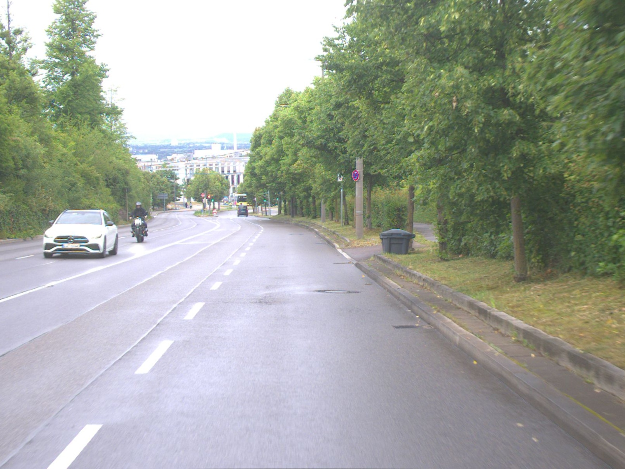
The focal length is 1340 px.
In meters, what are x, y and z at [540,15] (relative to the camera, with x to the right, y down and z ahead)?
(3.05, -2.92, 17.99)

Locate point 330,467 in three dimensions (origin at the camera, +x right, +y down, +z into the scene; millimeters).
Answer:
(109, 1383, 8006)

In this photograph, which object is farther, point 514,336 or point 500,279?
point 500,279

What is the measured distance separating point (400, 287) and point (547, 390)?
45.0 ft

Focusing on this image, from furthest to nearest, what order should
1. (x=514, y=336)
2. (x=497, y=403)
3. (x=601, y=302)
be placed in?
(x=601, y=302), (x=514, y=336), (x=497, y=403)

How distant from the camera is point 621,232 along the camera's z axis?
637 inches

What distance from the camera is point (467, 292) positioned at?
19.5m

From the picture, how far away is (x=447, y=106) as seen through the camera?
17437 mm

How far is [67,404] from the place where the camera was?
1045 centimetres

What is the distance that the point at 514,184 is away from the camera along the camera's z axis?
18.1 meters

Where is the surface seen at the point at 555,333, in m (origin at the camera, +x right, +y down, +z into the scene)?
(2.41, 0.97, 13.34)

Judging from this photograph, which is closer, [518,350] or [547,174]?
[518,350]

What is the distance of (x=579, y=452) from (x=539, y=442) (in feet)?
1.48

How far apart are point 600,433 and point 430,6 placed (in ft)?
38.8

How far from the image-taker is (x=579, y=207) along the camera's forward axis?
20014 mm

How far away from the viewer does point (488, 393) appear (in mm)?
11328

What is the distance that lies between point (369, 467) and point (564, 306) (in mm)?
8120

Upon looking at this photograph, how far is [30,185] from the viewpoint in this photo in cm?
5798

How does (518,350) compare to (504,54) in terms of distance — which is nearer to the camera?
(518,350)

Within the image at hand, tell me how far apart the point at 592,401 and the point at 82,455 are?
148 inches

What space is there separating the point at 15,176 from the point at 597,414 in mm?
52474

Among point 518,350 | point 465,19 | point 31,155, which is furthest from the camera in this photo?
point 31,155

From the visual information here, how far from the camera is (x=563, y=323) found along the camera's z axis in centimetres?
1391
